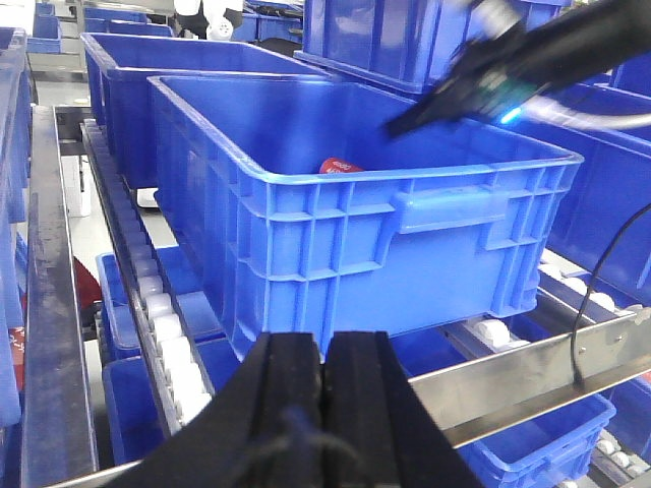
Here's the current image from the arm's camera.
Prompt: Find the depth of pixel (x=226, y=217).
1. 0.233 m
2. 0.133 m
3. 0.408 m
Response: 3

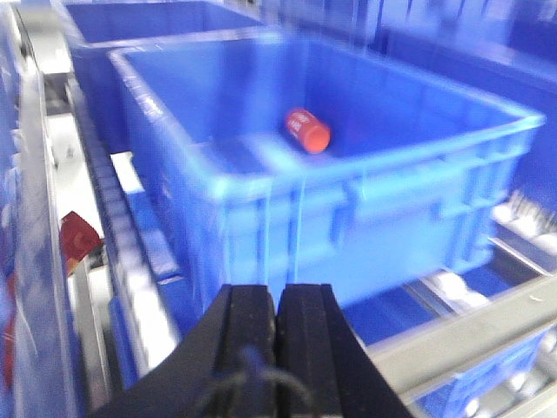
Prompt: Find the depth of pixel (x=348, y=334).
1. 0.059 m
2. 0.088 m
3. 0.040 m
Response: 2

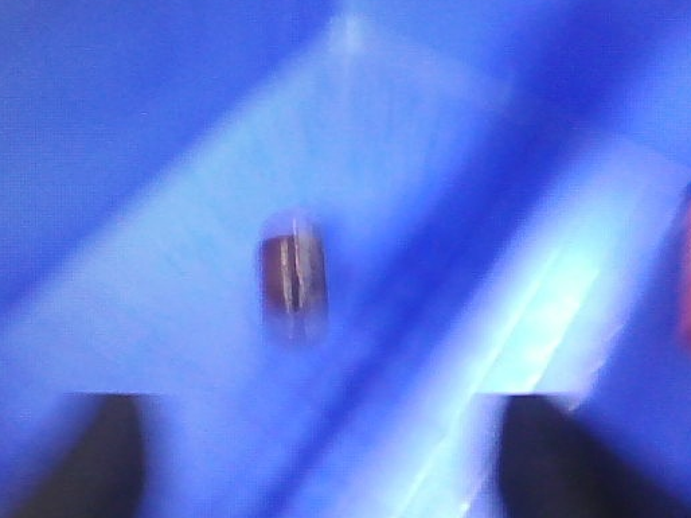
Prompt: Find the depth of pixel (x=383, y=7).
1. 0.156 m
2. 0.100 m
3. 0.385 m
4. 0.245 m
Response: 3

